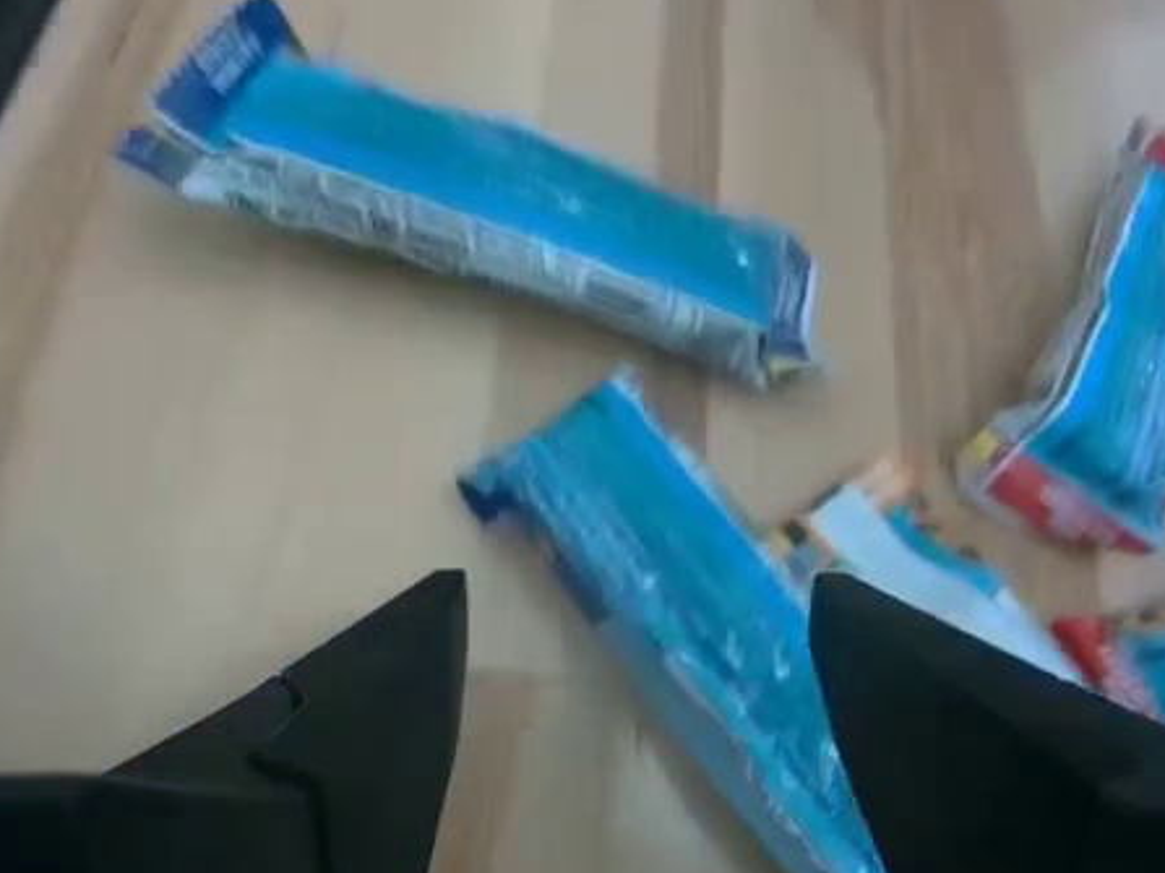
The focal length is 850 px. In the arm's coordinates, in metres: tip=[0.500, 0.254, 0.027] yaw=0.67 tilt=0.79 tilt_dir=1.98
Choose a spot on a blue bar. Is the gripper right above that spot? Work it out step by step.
Blue bar: pixel (678, 634)
Where the gripper would land: (597, 635)
Error right in the image ≈ 0.012 m
Error up in the image ≈ -0.001 m
Image right, in the arm's axes = (cos(yaw), sin(yaw)) = (cos(0.67), sin(0.67)) = (0.784, 0.621)
Image up, in the arm's axes = (-sin(yaw), cos(yaw)) = (-0.621, 0.784)
Move = error right · image right + error up · image up = 0.012 · (0.784, 0.621) + (-0.001) · (-0.621, 0.784) = (0.010, 0.007) m
New position = tip + move = (0.500, 0.254) + (0.010, 0.007) = (0.510, 0.261) m
Length of the move = √(0.010² + 0.007²) = 0.012 m
Lined up (within 0.02 m)? 0.012 < 0.02, so yes
